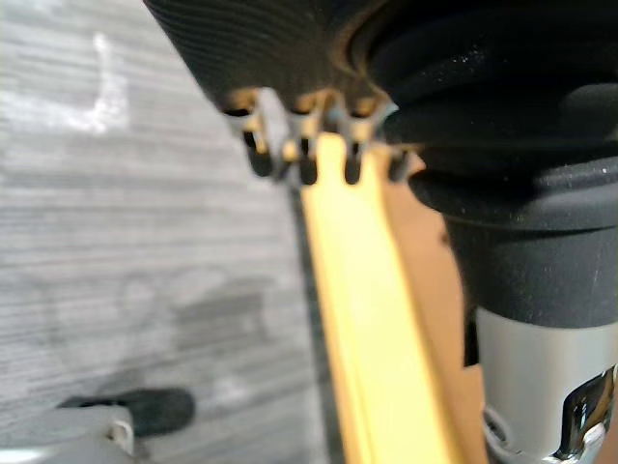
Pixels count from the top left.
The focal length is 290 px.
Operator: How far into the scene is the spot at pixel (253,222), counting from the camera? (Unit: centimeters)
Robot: Approximately 63.8 centimeters
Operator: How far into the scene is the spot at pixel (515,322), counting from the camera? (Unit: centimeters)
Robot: Approximately 6.3 centimeters
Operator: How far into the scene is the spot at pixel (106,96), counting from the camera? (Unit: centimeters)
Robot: Approximately 58.0 centimeters
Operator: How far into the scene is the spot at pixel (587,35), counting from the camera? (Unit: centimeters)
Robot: Approximately 4.2 centimeters
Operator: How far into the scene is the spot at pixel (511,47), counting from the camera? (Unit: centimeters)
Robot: Approximately 4.6 centimeters
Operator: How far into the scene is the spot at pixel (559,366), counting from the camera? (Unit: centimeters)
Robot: Approximately 6.0 centimeters
